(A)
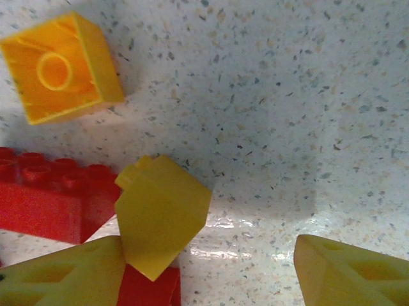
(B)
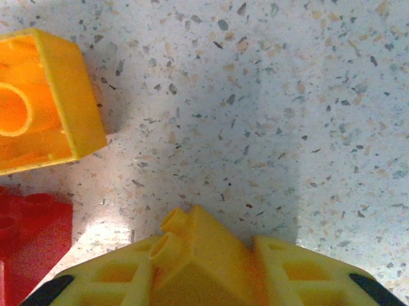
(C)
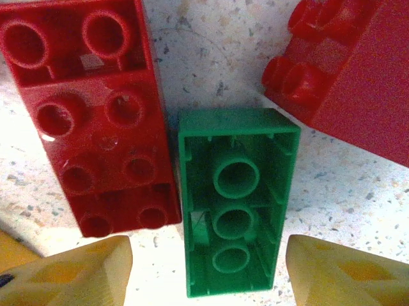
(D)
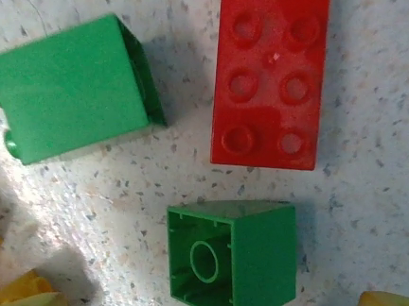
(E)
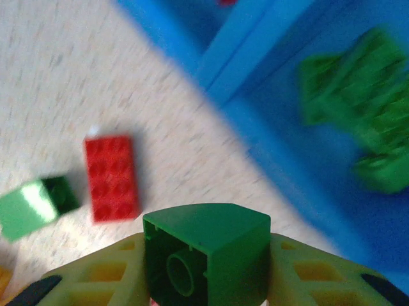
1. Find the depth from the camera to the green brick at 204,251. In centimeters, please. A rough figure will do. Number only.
6
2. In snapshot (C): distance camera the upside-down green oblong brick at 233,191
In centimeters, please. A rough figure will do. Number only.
7
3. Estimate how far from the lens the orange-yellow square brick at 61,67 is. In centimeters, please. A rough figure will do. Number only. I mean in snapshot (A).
10
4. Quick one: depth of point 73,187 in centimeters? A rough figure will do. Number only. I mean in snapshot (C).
6
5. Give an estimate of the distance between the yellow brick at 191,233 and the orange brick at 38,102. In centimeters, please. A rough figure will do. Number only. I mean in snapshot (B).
5
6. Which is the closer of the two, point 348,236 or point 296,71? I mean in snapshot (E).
point 348,236
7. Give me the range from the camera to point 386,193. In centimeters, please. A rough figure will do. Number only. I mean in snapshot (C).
11
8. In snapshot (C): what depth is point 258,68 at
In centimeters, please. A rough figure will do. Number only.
8
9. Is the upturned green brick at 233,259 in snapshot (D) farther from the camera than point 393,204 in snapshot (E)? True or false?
false
